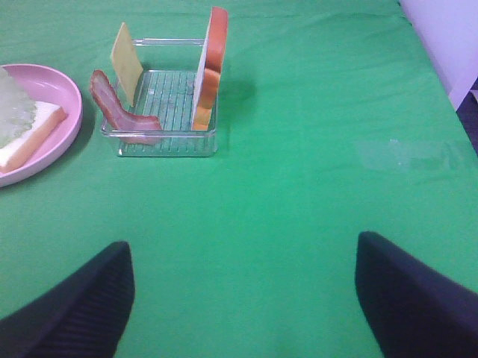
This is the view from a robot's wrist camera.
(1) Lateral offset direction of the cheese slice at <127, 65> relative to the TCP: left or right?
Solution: left
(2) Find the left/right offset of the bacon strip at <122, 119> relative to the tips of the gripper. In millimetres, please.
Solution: left by 138
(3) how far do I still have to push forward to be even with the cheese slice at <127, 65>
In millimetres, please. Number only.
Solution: 425
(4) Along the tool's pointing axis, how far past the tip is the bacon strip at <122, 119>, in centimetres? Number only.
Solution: 35.7
